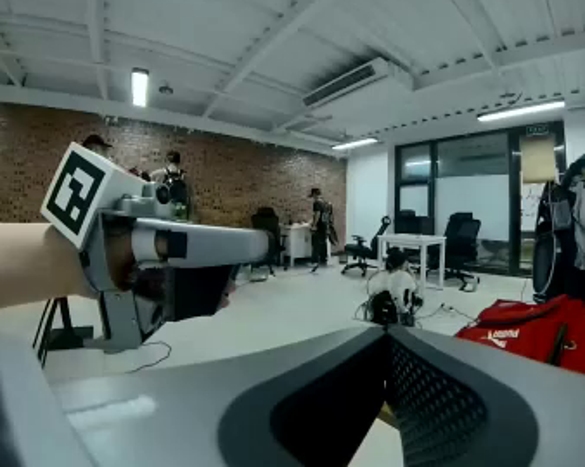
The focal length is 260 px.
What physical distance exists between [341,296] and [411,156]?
3242mm

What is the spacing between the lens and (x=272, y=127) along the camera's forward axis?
16.709 ft

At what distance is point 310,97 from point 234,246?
3.563 metres

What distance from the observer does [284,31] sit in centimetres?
203.5

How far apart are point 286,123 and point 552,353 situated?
470.0cm

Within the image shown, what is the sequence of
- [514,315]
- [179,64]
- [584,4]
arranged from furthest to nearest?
[179,64] > [584,4] > [514,315]

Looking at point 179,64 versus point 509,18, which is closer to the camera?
point 509,18

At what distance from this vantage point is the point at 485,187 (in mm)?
3583

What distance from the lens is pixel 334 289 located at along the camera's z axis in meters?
3.695

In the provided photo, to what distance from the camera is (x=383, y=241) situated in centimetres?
372.3

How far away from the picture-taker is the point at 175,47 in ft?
9.187

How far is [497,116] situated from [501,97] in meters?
0.380

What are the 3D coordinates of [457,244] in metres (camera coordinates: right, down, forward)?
(2.420, 0.222, 3.374)

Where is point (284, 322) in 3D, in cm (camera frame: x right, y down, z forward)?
(-10.6, 91.2, 275.1)

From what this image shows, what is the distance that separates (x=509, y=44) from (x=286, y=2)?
2.299 m

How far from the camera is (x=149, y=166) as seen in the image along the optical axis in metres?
4.424

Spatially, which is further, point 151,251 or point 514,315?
point 514,315

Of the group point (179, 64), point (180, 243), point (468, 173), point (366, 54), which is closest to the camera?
point (180, 243)

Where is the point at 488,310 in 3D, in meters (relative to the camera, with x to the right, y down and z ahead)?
(0.544, 0.246, 0.603)

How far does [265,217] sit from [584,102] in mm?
5713

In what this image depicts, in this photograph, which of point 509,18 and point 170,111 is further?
point 170,111

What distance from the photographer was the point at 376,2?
5.576ft

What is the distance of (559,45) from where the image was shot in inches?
47.72
